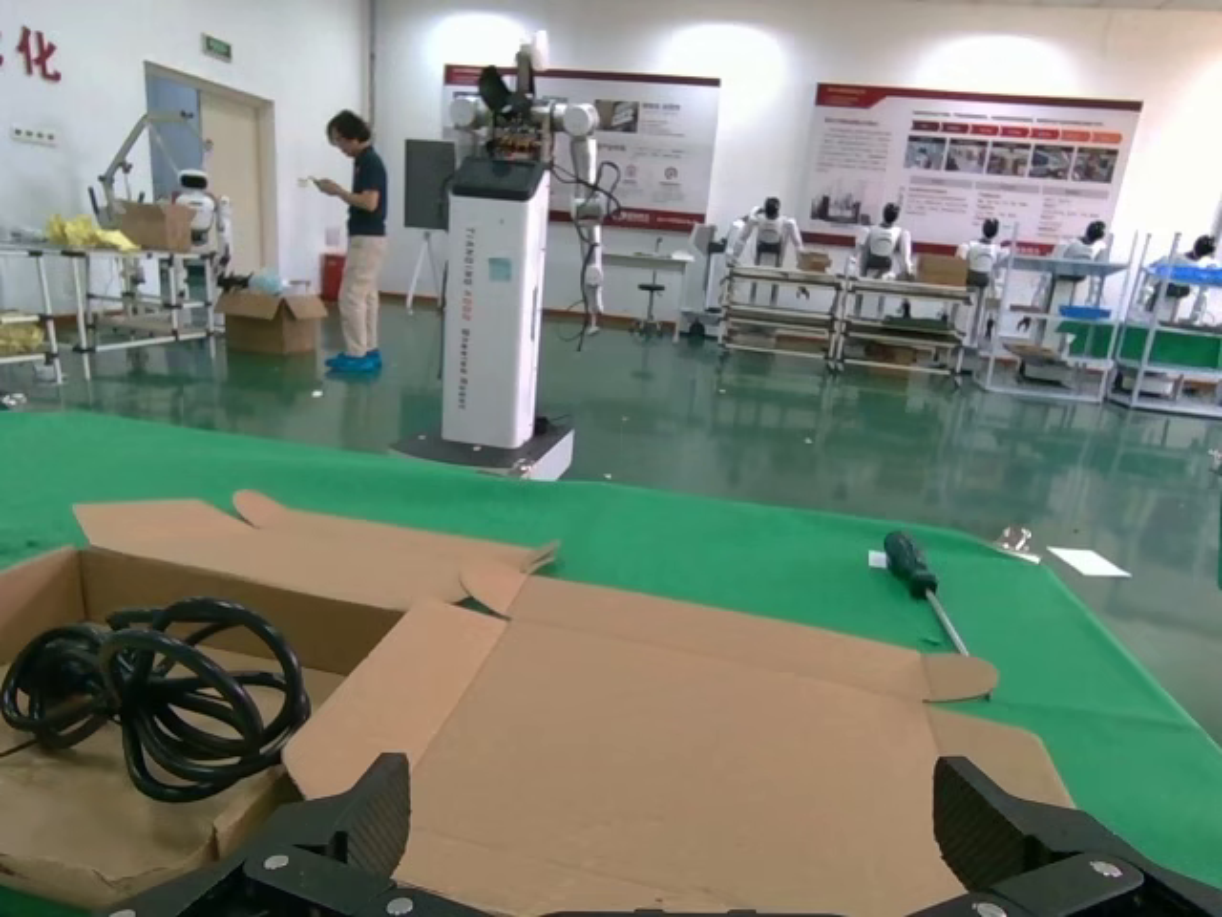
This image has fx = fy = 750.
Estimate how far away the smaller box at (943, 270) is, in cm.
560.9
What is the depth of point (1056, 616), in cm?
61.6
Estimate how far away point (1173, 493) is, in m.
3.718
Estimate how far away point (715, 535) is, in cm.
71.8
